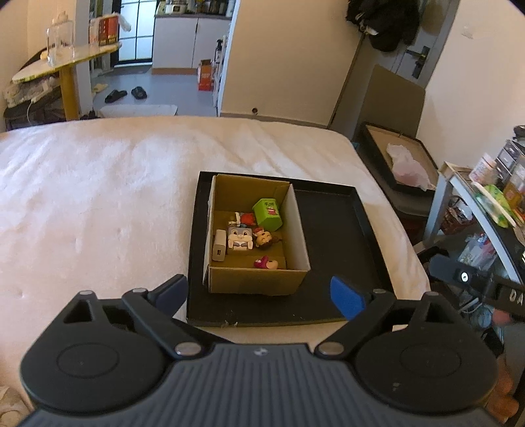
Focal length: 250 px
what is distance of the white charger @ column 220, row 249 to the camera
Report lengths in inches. approx. 15.7in
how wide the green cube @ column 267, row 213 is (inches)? approx. 1.8in
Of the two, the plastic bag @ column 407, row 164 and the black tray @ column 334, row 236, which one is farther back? the plastic bag
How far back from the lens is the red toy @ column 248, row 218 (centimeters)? approx. 46.9cm
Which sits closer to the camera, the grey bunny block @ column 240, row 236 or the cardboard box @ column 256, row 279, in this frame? the cardboard box
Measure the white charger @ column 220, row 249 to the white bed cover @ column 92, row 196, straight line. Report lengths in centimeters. approx. 33.8cm
